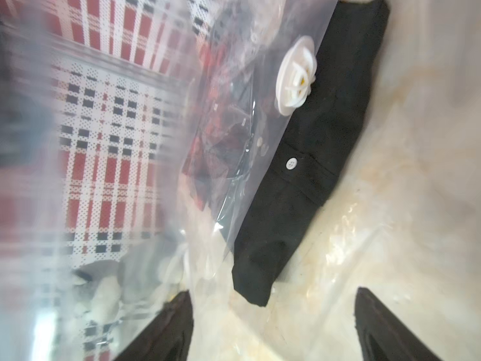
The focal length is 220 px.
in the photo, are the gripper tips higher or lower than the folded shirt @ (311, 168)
lower
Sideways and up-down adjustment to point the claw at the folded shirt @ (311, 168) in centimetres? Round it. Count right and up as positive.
[3, 2]
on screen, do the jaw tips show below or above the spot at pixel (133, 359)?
above
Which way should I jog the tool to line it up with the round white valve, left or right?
right
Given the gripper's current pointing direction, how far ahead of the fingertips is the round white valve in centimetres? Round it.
12
